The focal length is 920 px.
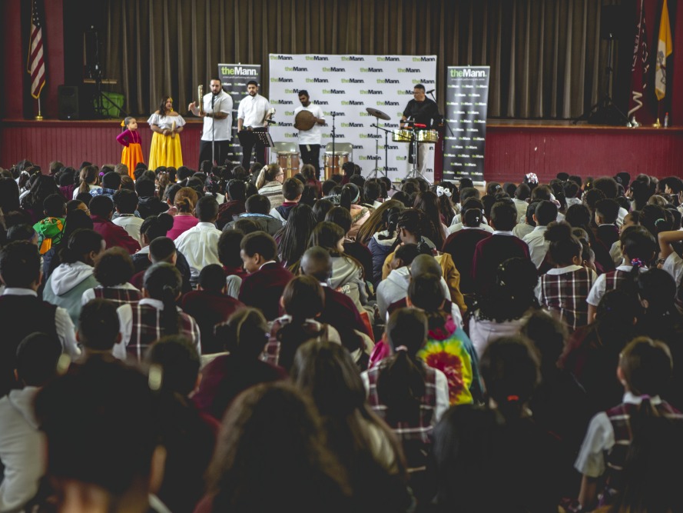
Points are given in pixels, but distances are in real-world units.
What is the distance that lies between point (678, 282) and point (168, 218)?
9.94 ft

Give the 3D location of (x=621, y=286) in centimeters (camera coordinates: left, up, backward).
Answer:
(-127, -14, -420)

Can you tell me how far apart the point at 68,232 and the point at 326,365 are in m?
3.70

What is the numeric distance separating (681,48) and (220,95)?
791 centimetres

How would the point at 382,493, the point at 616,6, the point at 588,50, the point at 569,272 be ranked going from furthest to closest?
the point at 588,50 → the point at 616,6 → the point at 569,272 → the point at 382,493

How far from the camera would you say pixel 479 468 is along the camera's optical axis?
7.87 ft

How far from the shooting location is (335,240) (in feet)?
16.0

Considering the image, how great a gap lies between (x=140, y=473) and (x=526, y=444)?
133 cm

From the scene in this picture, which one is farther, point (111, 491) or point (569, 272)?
point (569, 272)

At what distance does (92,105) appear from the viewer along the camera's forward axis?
16.6 metres

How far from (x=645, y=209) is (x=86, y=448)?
214 inches

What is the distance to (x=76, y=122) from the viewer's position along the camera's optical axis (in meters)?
15.6

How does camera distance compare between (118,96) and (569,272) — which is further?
(118,96)

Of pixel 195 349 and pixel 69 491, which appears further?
pixel 195 349

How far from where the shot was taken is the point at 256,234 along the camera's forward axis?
4.56 meters

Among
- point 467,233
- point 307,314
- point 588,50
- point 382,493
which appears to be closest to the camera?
point 382,493

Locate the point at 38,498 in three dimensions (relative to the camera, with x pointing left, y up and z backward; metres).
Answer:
(0.66, -0.53, -2.01)

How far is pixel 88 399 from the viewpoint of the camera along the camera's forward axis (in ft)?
4.93

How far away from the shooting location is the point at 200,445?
254 centimetres

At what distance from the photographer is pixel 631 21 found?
50.6ft

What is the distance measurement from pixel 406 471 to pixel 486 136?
1397cm

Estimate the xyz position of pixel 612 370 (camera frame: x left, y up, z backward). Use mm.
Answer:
(-1029, -431, -3495)

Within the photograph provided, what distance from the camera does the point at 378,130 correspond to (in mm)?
16688
